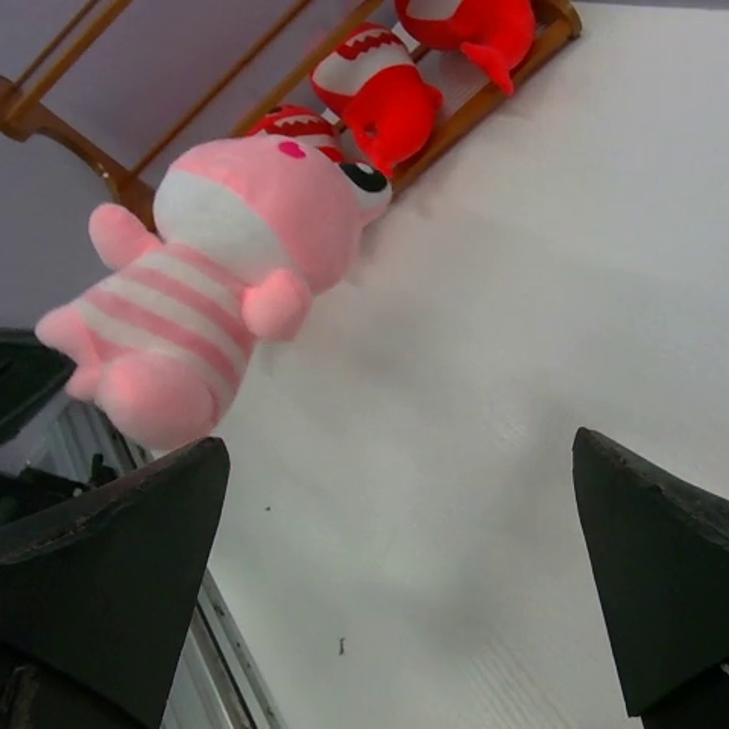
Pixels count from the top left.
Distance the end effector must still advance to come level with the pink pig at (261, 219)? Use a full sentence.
The approach-axis offset between the TCP and the pink pig at (261, 219) is 6.1 inches.
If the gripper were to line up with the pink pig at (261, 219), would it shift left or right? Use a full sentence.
To bring the tool in line with the pink pig at (261, 219), nudge it left.
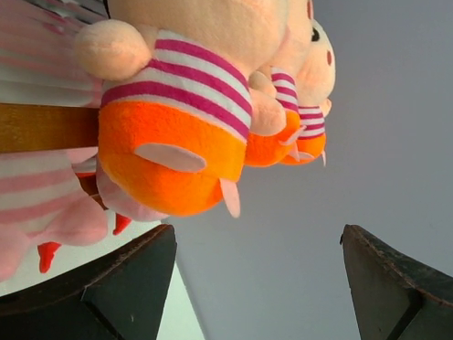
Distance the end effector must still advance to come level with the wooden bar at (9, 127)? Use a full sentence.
The approach-axis offset between the TCP and the wooden bar at (9, 127) is 1.1 inches.
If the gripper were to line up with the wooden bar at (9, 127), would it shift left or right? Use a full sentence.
To bring the tool in line with the wooden bar at (9, 127), nudge it left.
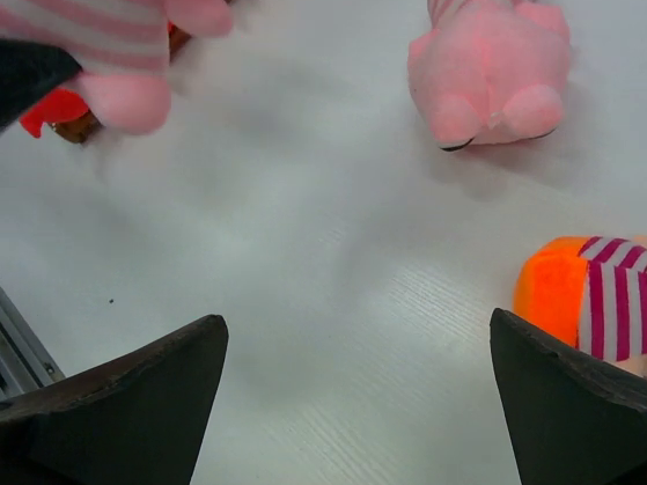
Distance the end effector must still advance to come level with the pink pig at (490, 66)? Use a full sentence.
The approach-axis offset between the TCP and the pink pig at (490, 66) is 8.1 inches.
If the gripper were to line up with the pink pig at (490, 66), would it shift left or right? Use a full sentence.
To bring the tool in line with the pink pig at (490, 66), nudge it right.
